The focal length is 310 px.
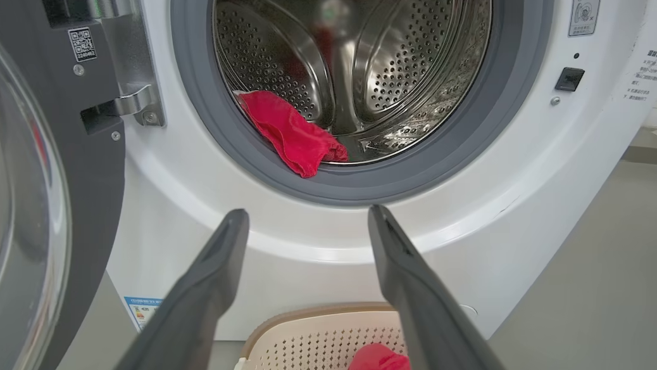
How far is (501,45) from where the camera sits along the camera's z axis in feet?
0.907

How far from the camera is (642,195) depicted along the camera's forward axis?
94.2 centimetres

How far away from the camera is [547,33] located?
0.255 metres

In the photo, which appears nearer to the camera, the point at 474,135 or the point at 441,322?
the point at 441,322

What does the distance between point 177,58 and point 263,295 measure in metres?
0.297

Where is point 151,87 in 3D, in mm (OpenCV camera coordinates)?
(-151, -82, 252)

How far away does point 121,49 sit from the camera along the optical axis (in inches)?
8.75

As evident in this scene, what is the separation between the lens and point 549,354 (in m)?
0.519

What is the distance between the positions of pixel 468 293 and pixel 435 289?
0.416 meters

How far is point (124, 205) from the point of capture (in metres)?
0.300

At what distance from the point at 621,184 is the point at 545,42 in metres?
1.042

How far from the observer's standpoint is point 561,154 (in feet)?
1.032

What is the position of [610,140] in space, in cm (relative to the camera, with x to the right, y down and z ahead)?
(27.6, -4.3, 30.2)

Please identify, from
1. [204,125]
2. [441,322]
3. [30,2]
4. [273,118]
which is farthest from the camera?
[273,118]

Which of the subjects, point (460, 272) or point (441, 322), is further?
point (460, 272)

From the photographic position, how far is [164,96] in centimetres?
26.0

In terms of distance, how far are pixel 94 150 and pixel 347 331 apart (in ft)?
1.221

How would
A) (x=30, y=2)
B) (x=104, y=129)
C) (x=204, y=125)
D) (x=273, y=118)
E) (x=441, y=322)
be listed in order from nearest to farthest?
(x=441, y=322), (x=30, y=2), (x=104, y=129), (x=204, y=125), (x=273, y=118)

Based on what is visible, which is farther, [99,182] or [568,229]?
[568,229]

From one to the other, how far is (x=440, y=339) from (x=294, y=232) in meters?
0.310

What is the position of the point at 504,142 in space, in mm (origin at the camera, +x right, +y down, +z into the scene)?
(179, -43, 318)

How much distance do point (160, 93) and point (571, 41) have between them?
0.358 metres

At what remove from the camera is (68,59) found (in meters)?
0.173
